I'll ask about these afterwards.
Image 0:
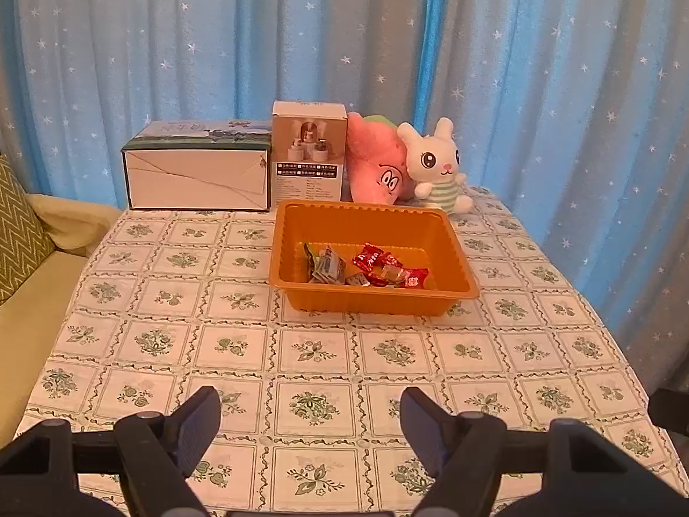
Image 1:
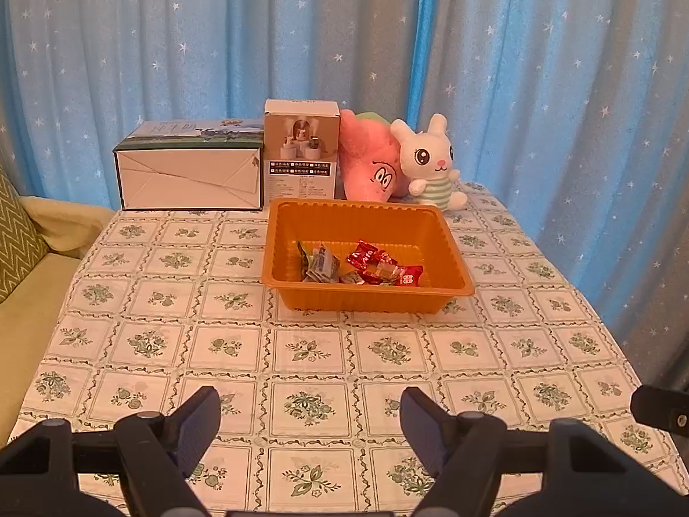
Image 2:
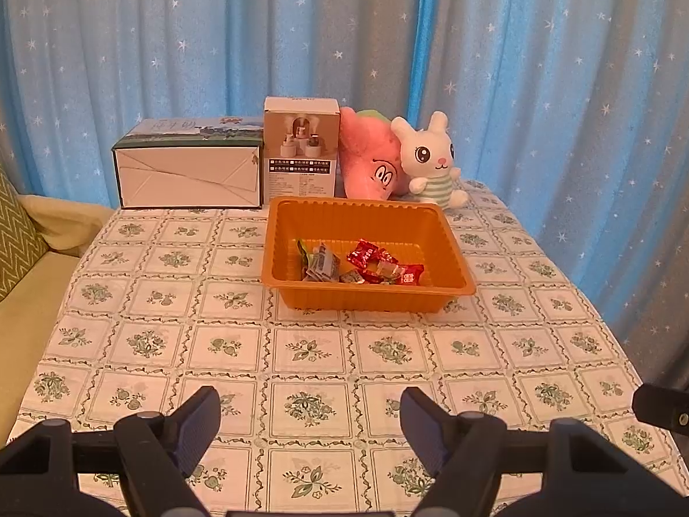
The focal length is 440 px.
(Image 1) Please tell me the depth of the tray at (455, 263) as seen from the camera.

Estimated at 58.1 cm.

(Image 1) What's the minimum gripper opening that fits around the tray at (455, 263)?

Around 27.6 cm, I'd say.

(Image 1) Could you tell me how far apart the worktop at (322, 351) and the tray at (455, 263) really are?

Close to 22.5 cm.

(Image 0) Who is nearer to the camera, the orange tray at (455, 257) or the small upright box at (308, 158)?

That's the orange tray.

